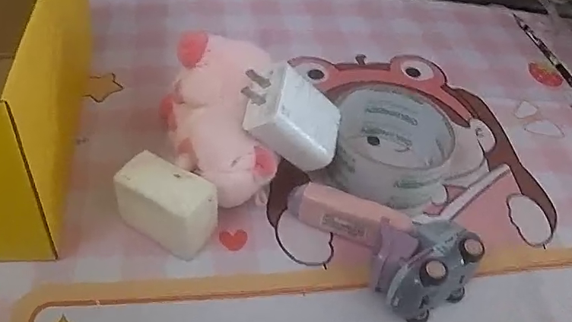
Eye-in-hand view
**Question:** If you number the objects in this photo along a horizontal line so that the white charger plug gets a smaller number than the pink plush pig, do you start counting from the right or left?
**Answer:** right

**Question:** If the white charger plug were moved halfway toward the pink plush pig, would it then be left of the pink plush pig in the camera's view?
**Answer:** no

